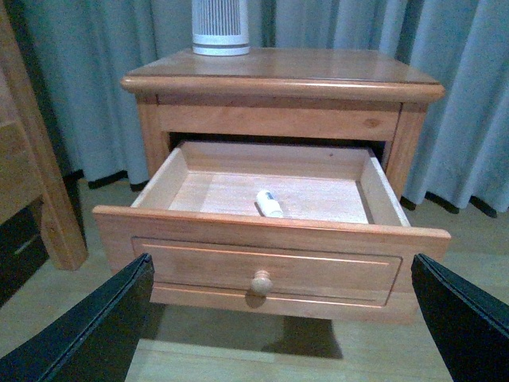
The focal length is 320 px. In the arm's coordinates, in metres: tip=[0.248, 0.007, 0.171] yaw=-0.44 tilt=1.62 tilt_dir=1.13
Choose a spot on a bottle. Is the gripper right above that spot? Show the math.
Bottle: pixel (269, 204)
Where the gripper would land: below the image
Offset right in the image ≈ 0.006 m
Offset up in the image ≈ 0.312 m
Image right, in the arm's axes = (cos(yaw), sin(yaw)) = (cos(-0.44), sin(-0.44)) = (0.905, -0.426)
Image up, in the arm's axes = (-sin(yaw), cos(yaw)) = (0.426, 0.905)
Move = offset right × image right + offset up × image up = 0.006 × (0.905, -0.426) + 0.312 × (0.426, 0.905) = (0.138, 0.280) m
Goal = tip + move = (0.248, 0.007) + (0.138, 0.280) = (0.386, 0.287) m
Length of the move = √(0.138² + 0.280²) = 0.312 m
Lined up (within 0.02 m)? 0.312 ≥ 0.02, so no
